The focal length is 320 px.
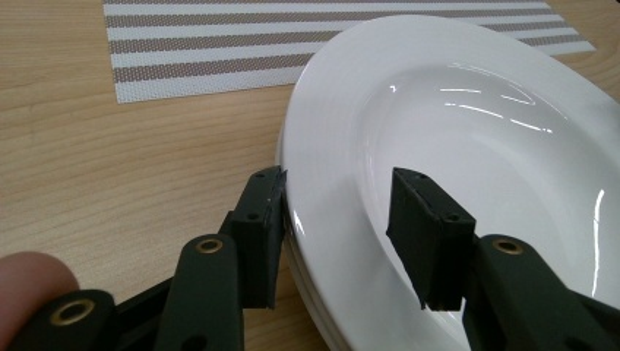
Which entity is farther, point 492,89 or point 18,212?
point 492,89

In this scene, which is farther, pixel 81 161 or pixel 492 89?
pixel 492 89

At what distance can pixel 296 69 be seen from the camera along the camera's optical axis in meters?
0.21

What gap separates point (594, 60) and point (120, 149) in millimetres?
438

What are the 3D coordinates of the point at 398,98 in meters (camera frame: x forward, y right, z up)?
(0.157, 0.044, 0.038)

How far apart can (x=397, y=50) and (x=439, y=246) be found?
11.8 cm

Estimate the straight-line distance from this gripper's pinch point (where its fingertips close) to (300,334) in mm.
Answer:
62

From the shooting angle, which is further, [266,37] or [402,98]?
[266,37]

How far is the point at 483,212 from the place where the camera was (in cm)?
16.4

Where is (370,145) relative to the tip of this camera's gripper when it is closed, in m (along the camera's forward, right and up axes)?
(0.027, 0.017, 0.021)

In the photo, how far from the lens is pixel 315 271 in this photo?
82 mm

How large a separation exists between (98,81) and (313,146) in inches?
5.40

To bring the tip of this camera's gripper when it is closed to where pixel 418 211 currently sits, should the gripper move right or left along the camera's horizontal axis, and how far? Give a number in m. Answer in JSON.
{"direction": "right", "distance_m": 0.017}

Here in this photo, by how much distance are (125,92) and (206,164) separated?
61 mm

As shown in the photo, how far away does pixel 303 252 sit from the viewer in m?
0.09

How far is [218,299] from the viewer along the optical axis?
5.2 cm

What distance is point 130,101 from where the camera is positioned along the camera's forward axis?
165mm

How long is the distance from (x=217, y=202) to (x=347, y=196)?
0.08 metres

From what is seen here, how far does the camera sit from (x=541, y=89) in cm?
17.8

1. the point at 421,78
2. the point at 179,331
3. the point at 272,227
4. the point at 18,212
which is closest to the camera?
the point at 179,331

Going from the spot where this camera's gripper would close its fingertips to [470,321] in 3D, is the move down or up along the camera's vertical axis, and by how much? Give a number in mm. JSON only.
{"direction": "down", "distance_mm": 24}

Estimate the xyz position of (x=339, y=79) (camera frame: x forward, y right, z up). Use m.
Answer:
(0.125, 0.012, 0.038)

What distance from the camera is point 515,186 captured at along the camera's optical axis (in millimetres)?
176

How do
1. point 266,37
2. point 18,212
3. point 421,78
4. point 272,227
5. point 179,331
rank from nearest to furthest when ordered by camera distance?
point 179,331 < point 272,227 < point 18,212 < point 421,78 < point 266,37

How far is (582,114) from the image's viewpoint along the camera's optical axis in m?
0.18

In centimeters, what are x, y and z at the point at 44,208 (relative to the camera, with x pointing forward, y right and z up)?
(13.0, -11.0, -1.3)

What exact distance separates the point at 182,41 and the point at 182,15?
1.01 inches
